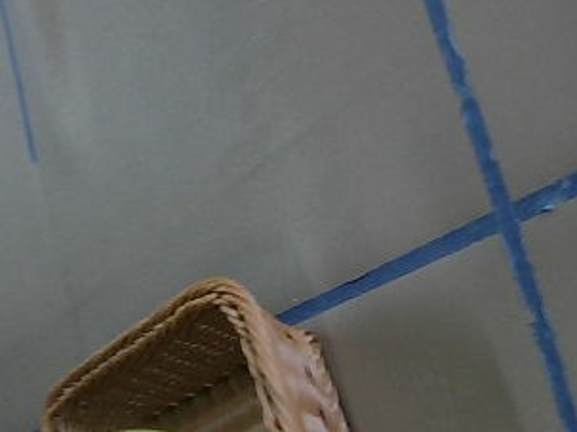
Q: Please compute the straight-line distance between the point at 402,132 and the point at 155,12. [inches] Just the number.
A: 9
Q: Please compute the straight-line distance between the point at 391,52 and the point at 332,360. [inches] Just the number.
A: 6
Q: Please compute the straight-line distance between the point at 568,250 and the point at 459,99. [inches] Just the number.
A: 4
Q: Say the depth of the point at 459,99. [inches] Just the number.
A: 16
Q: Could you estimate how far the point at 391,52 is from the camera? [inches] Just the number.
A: 17
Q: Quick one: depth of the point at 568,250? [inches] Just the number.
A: 14
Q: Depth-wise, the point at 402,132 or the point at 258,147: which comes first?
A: point at 402,132
